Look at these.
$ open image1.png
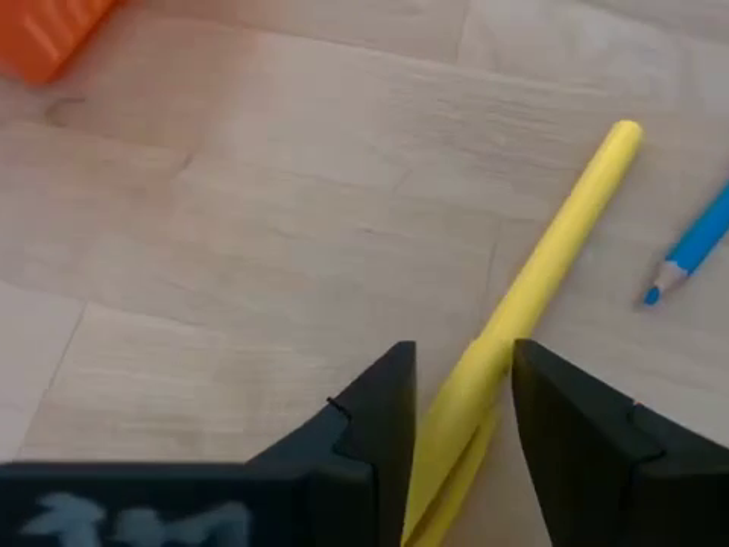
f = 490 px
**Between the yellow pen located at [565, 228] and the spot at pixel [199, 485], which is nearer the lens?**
The spot at pixel [199, 485].

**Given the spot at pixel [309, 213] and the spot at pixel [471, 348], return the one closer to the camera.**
The spot at pixel [471, 348].

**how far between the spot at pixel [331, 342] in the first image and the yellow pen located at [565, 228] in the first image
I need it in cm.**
6.7 centimetres.

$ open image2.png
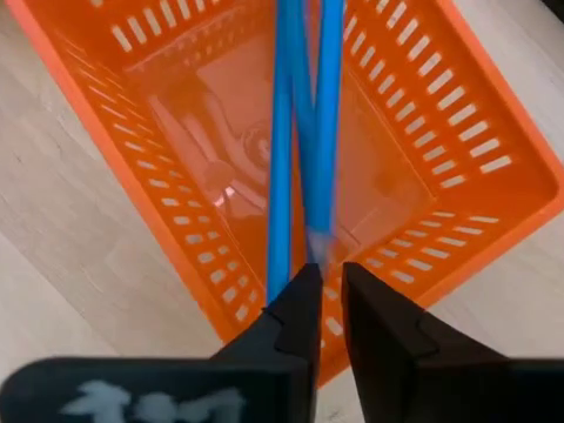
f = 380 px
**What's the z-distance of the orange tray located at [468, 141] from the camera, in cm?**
13.9 centimetres.

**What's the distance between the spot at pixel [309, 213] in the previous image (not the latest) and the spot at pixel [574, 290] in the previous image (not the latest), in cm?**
7.5 centimetres.

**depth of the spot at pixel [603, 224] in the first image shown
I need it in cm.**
12.8 centimetres.

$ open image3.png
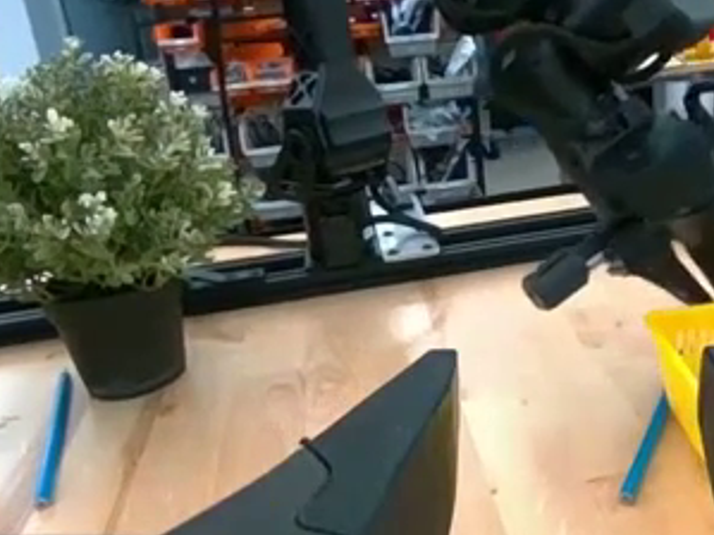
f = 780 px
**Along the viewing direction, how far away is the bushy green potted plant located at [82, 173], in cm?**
47.4 centimetres.

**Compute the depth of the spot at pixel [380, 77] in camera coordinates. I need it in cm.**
229.4 centimetres.

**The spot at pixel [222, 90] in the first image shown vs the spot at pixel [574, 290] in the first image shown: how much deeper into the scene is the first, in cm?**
3.1 centimetres.

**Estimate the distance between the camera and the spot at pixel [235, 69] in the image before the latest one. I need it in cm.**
17.0 centimetres.

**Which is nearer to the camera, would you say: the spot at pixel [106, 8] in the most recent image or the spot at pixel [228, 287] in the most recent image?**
The spot at pixel [228, 287] in the most recent image.

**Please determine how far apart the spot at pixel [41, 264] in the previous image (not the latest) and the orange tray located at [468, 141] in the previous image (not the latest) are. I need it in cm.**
17.8 centimetres.

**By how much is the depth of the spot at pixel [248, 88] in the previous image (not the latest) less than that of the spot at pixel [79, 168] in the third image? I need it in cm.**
30.5 centimetres.

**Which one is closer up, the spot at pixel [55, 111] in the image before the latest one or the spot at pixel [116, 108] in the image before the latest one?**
The spot at pixel [116, 108] in the image before the latest one.

